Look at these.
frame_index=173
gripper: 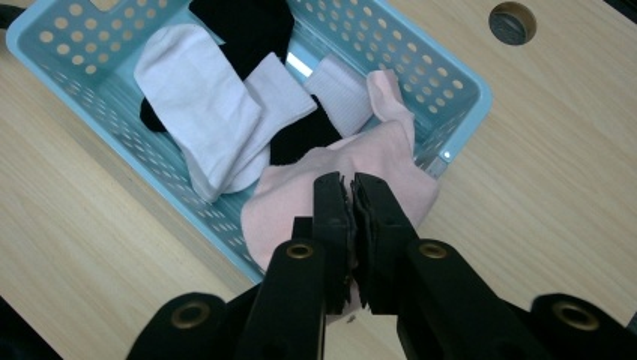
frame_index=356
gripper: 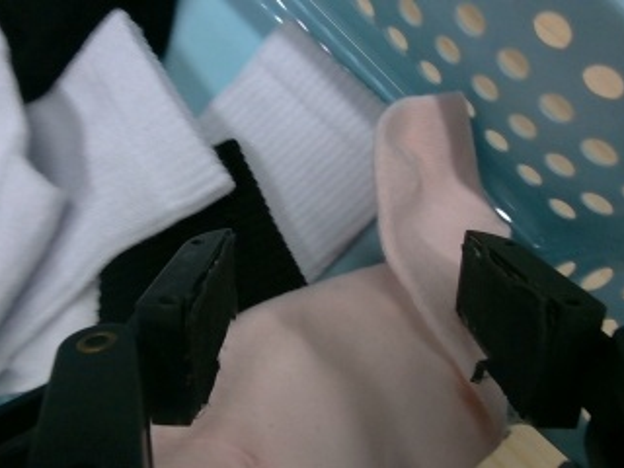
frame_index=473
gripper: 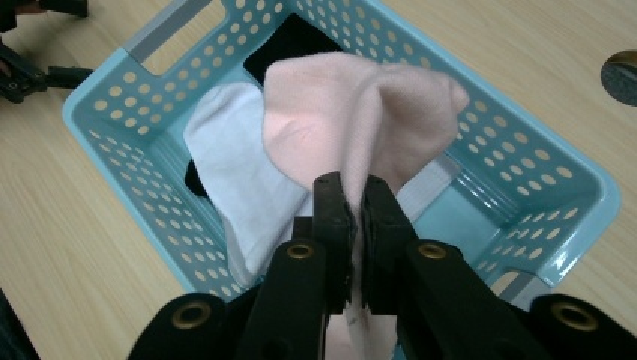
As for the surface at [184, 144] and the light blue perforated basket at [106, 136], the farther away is the surface at [184, 144].
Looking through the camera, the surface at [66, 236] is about 299 mm away.
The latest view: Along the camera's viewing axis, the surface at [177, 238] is 215 mm out.
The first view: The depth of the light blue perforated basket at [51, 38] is 249 mm.
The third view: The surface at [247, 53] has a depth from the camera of 305 mm.
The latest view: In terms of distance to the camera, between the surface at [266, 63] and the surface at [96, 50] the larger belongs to the surface at [96, 50].
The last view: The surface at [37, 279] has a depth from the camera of 294 mm.
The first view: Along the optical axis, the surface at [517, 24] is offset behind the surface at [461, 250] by 50 mm.
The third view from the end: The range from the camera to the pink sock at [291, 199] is 136 mm.
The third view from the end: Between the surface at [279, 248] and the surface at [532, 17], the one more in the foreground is the surface at [279, 248].
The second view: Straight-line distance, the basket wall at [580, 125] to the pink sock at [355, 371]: 84 mm.
